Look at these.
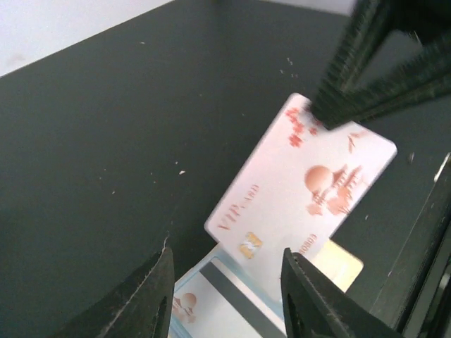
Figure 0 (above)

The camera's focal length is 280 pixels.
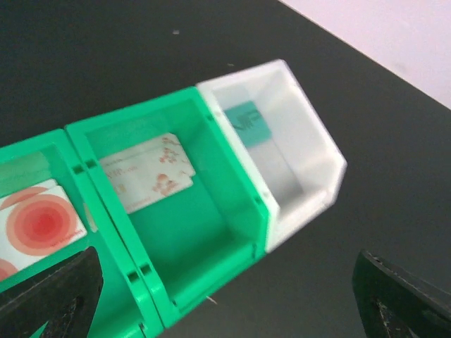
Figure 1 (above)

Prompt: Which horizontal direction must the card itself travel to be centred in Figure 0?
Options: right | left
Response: left

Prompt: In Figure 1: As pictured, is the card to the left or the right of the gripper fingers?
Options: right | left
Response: left

